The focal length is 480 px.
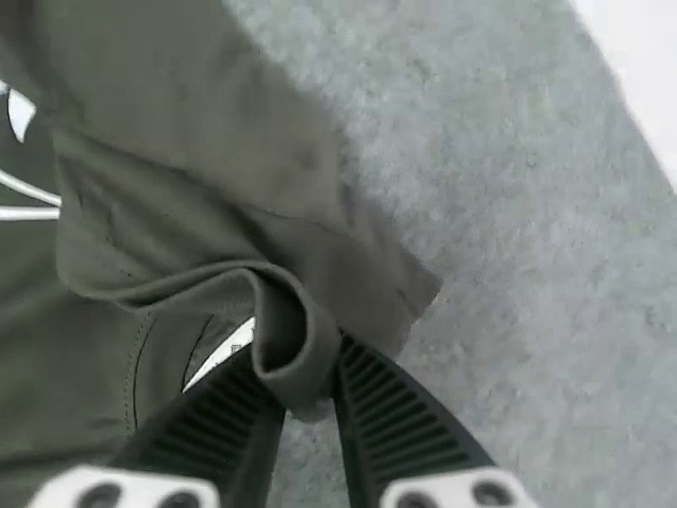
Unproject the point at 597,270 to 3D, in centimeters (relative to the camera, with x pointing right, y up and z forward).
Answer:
(14.9, -0.9, 28.7)

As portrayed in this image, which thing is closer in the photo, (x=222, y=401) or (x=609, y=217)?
(x=222, y=401)

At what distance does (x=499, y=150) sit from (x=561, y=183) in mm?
46

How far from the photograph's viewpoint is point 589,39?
26.5cm

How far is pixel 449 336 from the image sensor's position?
0.25 m

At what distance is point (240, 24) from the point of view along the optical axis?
0.635ft

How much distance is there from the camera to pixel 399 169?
0.23 m

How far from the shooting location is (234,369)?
0.11 m

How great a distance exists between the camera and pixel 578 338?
28.7 cm

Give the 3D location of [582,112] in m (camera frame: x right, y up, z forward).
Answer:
(0.131, 0.080, 0.269)

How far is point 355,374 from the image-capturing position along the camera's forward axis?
10.9 cm

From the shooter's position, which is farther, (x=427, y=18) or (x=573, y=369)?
(x=573, y=369)

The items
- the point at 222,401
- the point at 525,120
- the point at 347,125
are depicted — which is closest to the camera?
the point at 222,401

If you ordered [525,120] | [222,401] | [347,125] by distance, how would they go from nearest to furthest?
1. [222,401]
2. [347,125]
3. [525,120]

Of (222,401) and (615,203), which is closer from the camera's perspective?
(222,401)

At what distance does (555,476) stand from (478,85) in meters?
0.23

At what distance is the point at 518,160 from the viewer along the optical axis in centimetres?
25.7

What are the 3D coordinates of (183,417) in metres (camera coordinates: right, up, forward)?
(-0.031, -0.031, 0.090)

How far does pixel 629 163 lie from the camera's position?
0.29 meters

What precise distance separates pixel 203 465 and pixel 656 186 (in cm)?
31.5

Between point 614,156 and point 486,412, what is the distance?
16.7cm

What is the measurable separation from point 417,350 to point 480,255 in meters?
0.06

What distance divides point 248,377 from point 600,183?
25.2 cm
